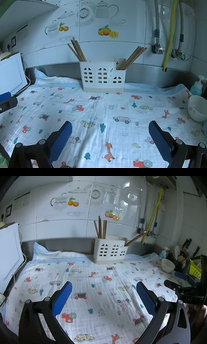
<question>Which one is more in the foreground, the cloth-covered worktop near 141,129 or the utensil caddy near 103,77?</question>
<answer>The cloth-covered worktop</answer>
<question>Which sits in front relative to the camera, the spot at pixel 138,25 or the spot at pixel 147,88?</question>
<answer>The spot at pixel 138,25</answer>
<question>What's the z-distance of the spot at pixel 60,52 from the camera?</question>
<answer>19.7 in</answer>
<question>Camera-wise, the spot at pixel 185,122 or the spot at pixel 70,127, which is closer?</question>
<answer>The spot at pixel 70,127</answer>
